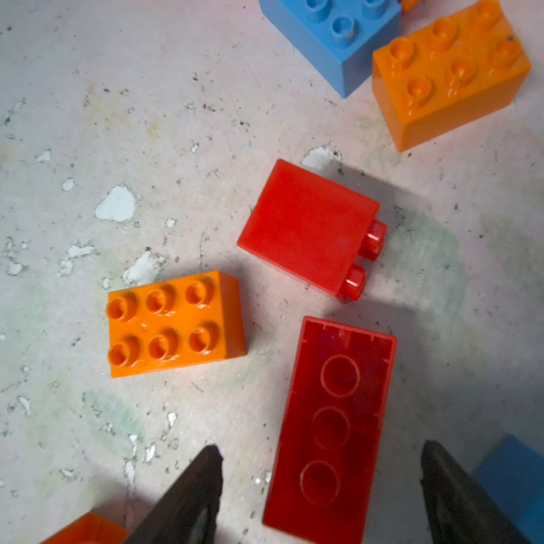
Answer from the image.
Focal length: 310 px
1. Pushed sideways the long way to the frame's border, which border does the orange six-stud brick at 174,322 hit, right or left?
right
2. If a divider is placed between the square red brick at 308,231 and the orange six-stud brick at 174,322, on which side of it in the image does the square red brick at 308,231 end up, right or left?
right
3. Which of the upside-down long red brick at 331,414 or the square red brick at 308,231 would a wiper moving downward from the image's top border reach sooner?
the square red brick
4. Treating the image as a 2D array with row 0 at the bottom, is the square red brick at 308,231 in a higher-numbered row than the orange six-stud brick at 174,322?
yes
